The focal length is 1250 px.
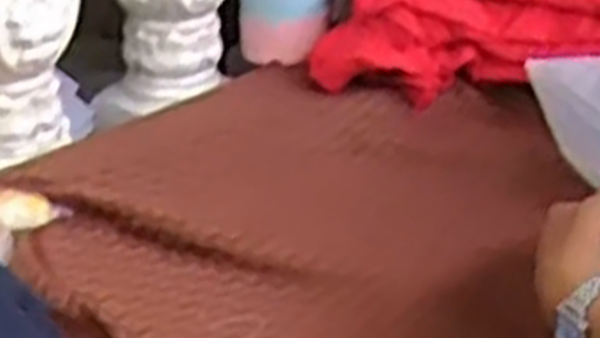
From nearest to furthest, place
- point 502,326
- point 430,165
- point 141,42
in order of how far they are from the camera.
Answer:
point 502,326 < point 430,165 < point 141,42

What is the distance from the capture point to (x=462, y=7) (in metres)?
1.220

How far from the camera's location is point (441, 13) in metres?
1.214

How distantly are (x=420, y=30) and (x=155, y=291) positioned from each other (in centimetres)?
41.4

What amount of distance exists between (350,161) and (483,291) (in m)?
0.255

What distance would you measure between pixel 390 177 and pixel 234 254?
20.0 cm

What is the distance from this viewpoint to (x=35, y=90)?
3.549ft

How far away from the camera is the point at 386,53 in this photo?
3.906 feet

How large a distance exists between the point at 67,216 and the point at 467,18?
1.464ft

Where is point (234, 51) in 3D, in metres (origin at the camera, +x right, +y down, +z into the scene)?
(-0.070, -0.125, 1.330)

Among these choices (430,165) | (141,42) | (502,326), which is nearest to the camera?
(502,326)

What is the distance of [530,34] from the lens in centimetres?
120.7

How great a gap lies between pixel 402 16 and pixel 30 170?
0.387 m

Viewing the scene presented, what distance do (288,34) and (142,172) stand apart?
248 millimetres

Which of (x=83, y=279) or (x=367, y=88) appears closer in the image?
(x=83, y=279)

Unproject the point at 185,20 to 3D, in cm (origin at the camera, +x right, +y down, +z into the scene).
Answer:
(-11.2, -14.5, 121.4)

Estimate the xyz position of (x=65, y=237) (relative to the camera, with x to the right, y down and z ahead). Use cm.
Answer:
(-18.7, 5.5, 99.9)

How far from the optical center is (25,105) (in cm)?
108.4

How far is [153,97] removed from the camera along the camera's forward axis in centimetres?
124.7

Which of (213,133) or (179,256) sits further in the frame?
(213,133)

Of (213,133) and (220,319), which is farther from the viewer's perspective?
(213,133)

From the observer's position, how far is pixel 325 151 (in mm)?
1165

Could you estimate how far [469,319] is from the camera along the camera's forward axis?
0.902 metres
